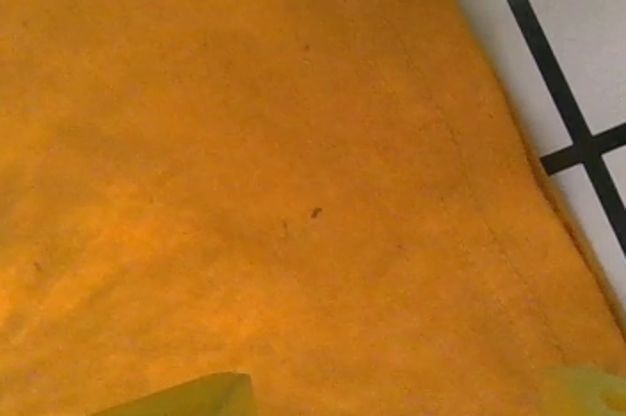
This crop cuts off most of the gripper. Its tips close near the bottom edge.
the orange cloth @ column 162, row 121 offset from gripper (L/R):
left: 58 mm
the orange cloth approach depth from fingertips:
93 mm
